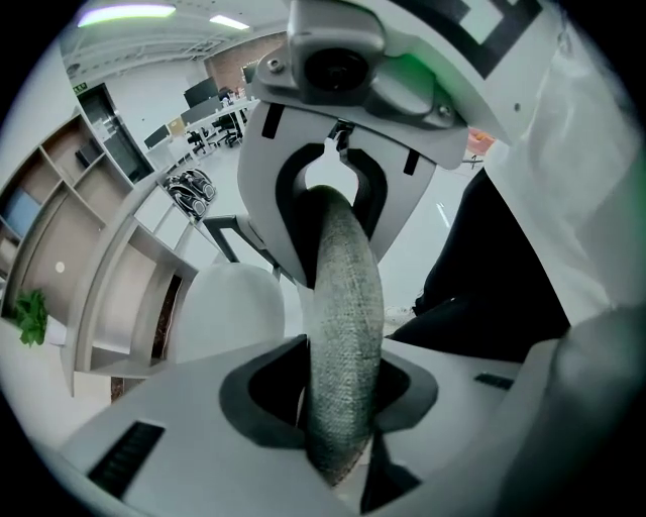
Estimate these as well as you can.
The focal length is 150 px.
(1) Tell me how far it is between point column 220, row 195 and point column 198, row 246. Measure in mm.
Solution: 1026 millimetres
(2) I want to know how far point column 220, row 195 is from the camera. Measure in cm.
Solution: 146.3 centimetres
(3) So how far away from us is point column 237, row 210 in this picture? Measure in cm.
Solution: 130.0 centimetres
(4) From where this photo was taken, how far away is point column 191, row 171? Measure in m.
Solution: 1.154 metres
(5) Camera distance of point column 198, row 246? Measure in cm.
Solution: 77.6 centimetres
